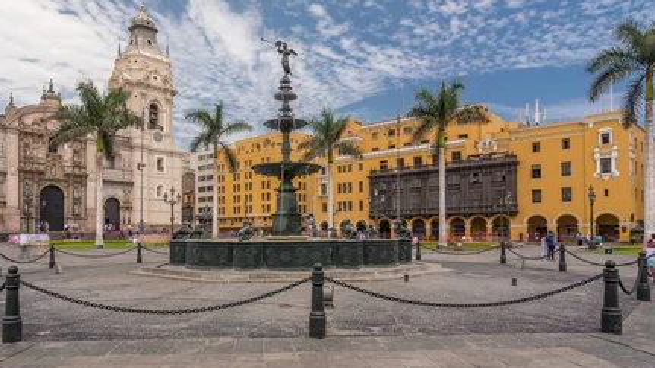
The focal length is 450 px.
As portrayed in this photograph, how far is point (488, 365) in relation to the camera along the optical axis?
19.2 feet

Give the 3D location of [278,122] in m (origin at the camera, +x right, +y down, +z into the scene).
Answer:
(-1.99, -2.46, 18.05)

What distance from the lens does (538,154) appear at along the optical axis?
167 ft

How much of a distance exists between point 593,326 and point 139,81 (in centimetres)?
5750

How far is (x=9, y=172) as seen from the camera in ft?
150

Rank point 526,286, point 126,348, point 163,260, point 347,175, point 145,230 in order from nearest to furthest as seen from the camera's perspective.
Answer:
1. point 126,348
2. point 526,286
3. point 163,260
4. point 145,230
5. point 347,175

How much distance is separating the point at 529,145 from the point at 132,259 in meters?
43.6

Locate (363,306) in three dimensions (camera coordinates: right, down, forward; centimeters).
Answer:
(72, 253, 953)

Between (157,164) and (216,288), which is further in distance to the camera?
(157,164)

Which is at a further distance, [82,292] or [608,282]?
[82,292]

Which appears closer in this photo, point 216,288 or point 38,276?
point 216,288

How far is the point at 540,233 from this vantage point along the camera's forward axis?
169 feet

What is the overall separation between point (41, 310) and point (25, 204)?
4682 centimetres

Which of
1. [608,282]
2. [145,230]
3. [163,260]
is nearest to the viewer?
[608,282]

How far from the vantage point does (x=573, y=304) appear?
10.3 metres

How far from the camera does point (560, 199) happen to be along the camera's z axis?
4917 cm

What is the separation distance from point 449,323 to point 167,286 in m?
7.60

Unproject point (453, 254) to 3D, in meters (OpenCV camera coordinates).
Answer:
(7.68, 4.37, 28.97)

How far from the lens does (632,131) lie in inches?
1870

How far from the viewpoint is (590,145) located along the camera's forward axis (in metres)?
47.7

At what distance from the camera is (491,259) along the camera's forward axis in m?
25.0

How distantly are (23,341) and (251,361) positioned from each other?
11.9 feet

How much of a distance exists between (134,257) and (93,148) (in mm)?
35435
